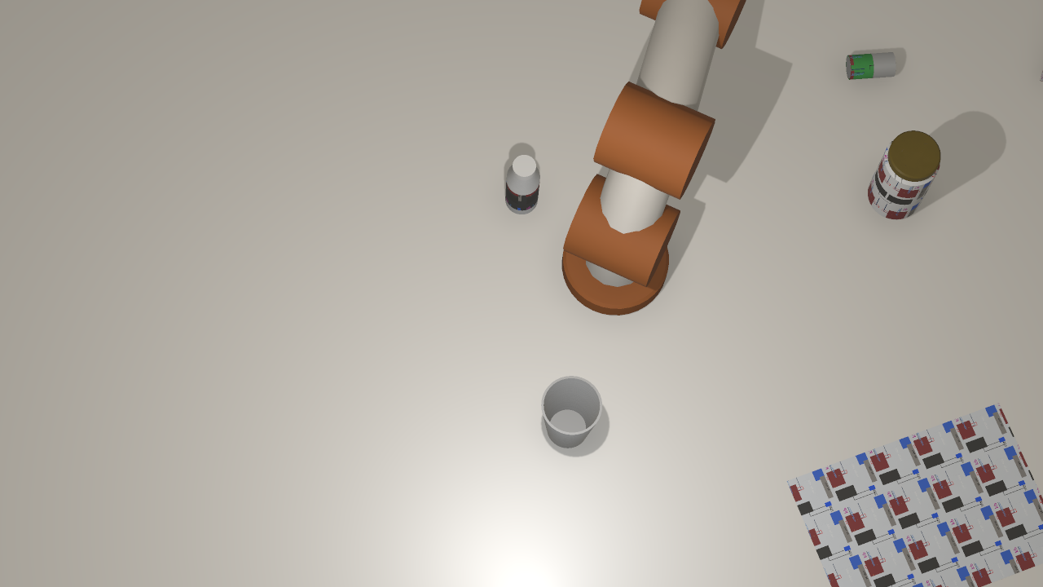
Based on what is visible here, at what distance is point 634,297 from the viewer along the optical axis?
2.898 meters

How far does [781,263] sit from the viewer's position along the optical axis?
9.701ft

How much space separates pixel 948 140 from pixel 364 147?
0.778 metres

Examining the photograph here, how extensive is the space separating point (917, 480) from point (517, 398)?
0.519 m

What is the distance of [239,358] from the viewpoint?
2.893 metres

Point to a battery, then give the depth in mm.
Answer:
(870,65), 3016 mm

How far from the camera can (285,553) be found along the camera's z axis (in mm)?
2814

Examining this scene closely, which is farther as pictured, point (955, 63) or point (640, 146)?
point (955, 63)

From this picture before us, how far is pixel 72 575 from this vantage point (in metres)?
2.797

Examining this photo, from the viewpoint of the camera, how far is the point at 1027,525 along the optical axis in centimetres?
285.5

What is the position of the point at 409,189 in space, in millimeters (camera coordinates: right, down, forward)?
(-147, -137, 2974)

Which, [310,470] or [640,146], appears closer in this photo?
[640,146]

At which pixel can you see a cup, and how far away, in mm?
(570, 410), 2880 mm

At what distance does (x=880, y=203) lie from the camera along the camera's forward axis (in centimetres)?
294.8

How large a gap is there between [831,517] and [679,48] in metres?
0.622

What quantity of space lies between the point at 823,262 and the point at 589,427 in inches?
16.54

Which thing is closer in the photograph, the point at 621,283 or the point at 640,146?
the point at 640,146

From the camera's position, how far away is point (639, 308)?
9.577 feet

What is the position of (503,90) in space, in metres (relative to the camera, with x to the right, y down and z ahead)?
(-0.025, -0.272, 3.023)
